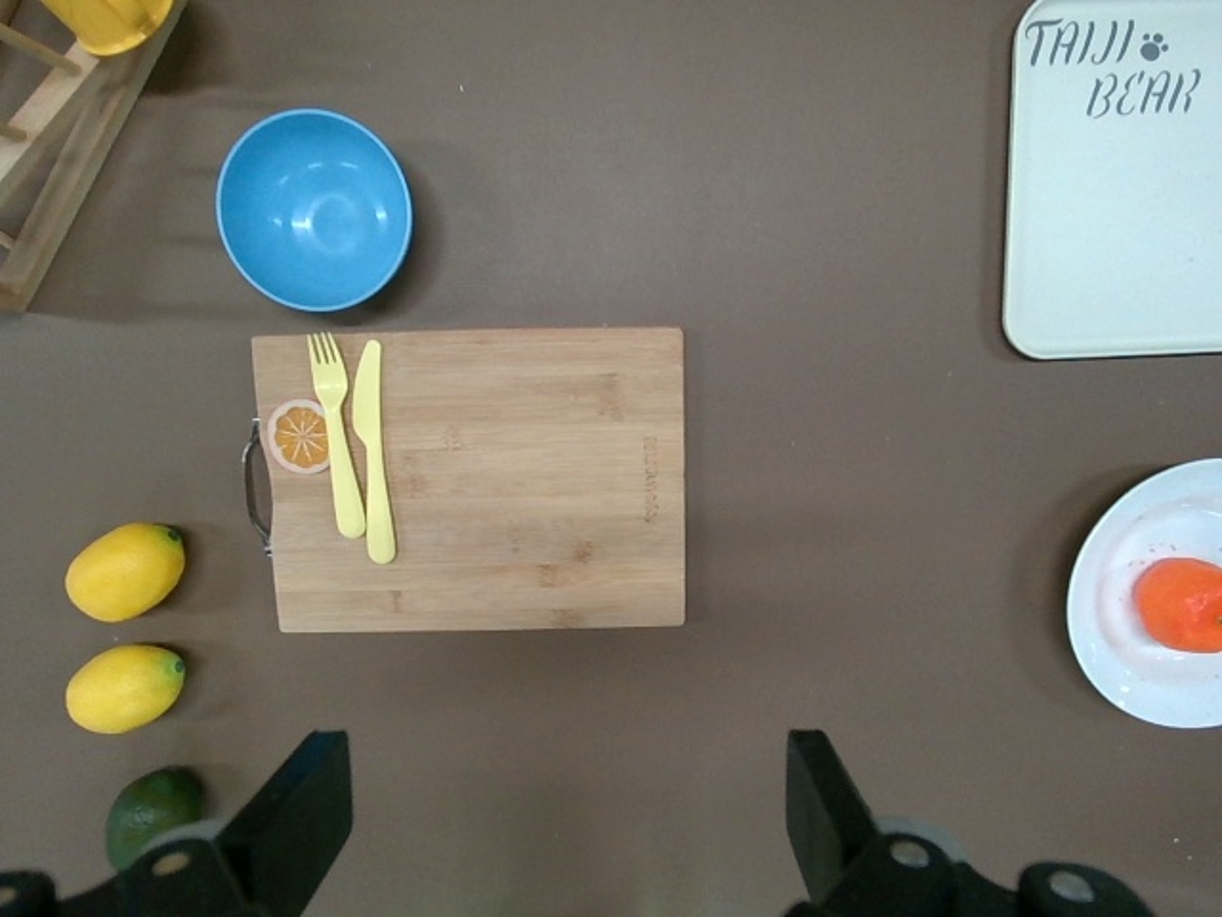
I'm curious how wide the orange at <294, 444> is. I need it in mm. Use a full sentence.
For the orange at <294, 444>, the width is 44 mm.

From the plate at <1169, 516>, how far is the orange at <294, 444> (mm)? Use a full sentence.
Taking depth into account, the plate at <1169, 516> and the orange at <294, 444> are 698 mm apart.

